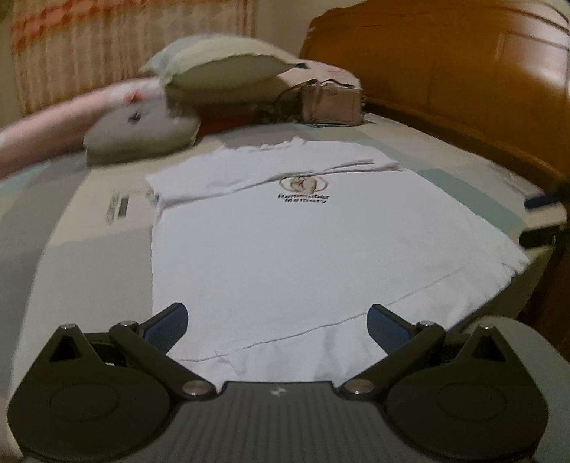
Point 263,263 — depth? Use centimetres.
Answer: 28.3
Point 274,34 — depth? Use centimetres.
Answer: 219.1
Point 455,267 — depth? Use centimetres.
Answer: 27.6
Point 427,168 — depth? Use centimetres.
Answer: 54.6
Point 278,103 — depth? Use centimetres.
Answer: 90.7
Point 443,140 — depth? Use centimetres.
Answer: 81.5
